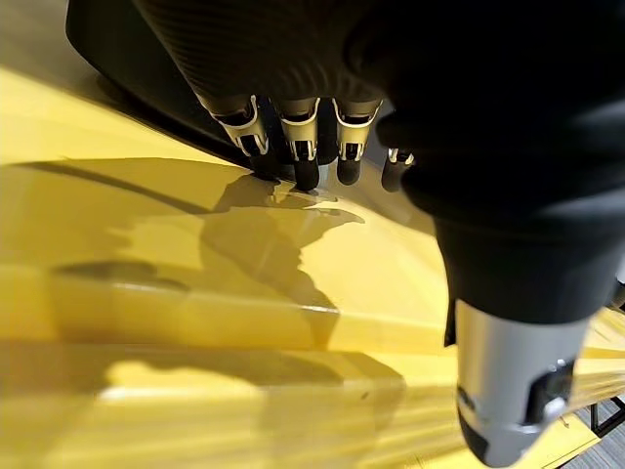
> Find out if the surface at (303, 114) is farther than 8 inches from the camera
No
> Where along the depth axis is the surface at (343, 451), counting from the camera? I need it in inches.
That's 4.2 inches.
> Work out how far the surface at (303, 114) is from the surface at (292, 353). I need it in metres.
0.106 metres or so.
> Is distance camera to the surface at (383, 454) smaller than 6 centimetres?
No
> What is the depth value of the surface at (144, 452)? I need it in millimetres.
The depth is 68 millimetres.
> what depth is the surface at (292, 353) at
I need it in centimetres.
Maybe 8.9 centimetres.
